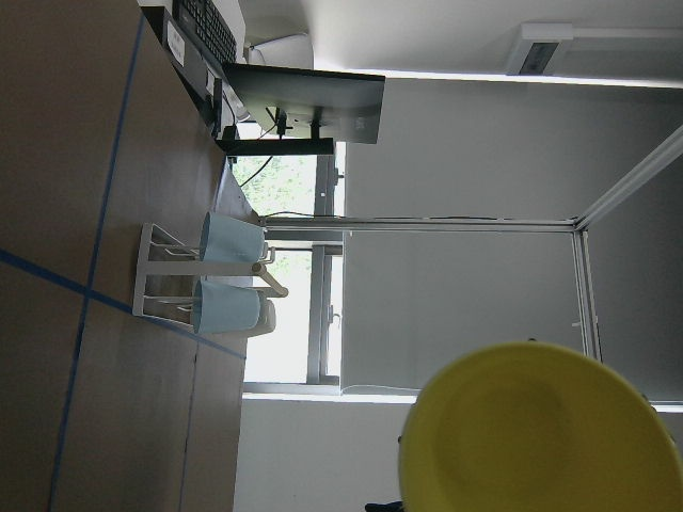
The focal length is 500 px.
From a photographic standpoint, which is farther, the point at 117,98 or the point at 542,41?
the point at 542,41

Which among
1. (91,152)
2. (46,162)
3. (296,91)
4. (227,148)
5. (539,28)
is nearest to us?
(46,162)

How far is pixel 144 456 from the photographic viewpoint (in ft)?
2.38

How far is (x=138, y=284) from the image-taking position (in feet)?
2.26

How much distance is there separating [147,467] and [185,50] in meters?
0.74

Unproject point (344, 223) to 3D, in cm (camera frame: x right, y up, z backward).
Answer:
(0.6, 10.1, -141.1)

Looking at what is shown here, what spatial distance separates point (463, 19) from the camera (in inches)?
93.47

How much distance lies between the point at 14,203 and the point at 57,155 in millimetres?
82

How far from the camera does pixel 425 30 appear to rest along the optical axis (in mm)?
2451

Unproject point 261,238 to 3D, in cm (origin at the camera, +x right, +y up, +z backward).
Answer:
(-11.8, 3.0, -73.3)

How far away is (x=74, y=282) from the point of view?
0.54m

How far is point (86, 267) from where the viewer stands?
567mm

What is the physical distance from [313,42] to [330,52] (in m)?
0.12

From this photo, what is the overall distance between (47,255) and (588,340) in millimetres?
1256

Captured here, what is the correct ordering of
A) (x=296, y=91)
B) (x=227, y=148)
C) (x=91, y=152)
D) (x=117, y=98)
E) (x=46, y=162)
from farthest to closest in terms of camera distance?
(x=227, y=148)
(x=296, y=91)
(x=117, y=98)
(x=91, y=152)
(x=46, y=162)

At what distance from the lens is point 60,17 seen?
0.51m

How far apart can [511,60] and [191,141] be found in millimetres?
2149

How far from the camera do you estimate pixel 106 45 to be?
1.952 ft

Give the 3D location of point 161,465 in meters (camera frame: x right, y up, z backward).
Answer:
(-0.286, -0.329, -0.787)

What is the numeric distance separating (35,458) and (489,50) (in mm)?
2673

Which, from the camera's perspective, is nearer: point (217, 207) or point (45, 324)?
point (45, 324)

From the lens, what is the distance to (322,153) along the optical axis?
1213 millimetres
